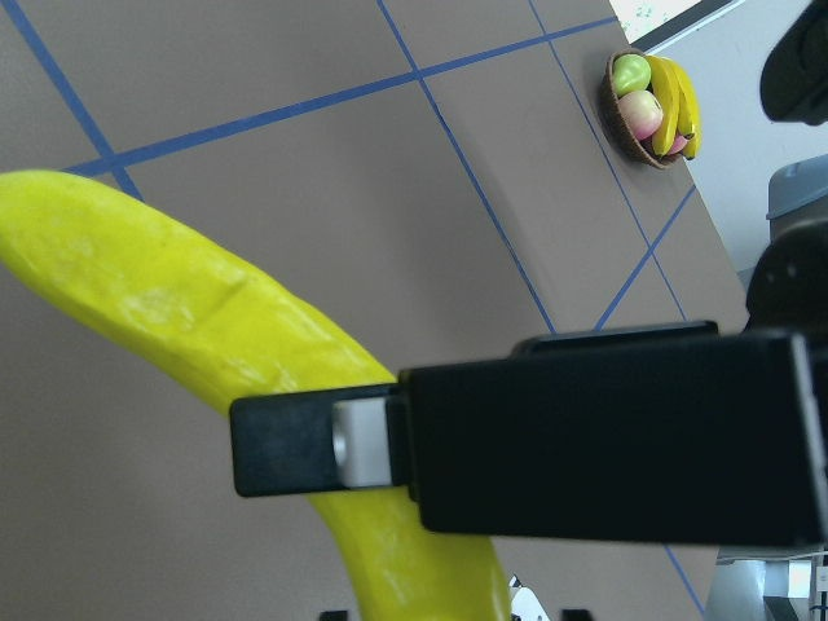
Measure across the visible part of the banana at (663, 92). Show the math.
Physical size ≈ 16.5 cm
Edges: (661, 59), (668, 150)
Size in the image = sqrt((668 - 661)^2 + (150 - 59)^2) = 91 px
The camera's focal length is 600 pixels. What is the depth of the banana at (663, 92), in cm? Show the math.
Distance from the camera = focal length * physical size / size in the image = 600 * 16.5 / 91 = 108.8 cm
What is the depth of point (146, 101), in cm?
43.9
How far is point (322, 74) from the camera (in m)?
0.580
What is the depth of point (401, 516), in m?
0.140
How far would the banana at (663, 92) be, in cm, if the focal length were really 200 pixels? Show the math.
Distance from the camera = focal length * physical size / size in the image = 200 * 16.5 / 91 = 36.3 cm
